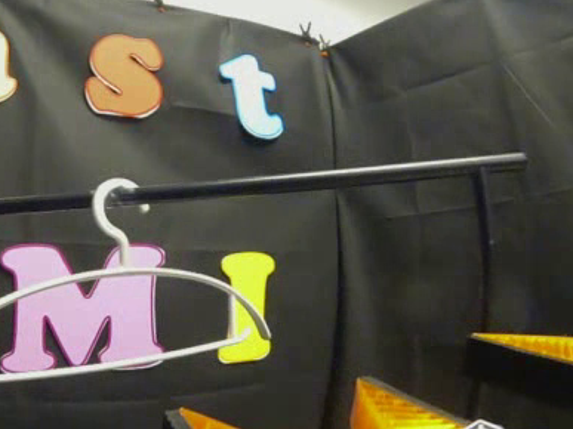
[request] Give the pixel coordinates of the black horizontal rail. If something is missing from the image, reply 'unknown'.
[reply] column 319, row 176
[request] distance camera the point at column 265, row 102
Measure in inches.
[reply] 56.6
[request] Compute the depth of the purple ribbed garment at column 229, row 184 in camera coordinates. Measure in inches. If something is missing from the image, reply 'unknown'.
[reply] unknown
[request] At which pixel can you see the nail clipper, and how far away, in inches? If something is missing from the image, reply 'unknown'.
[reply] unknown
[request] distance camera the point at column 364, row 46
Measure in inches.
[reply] 62.2
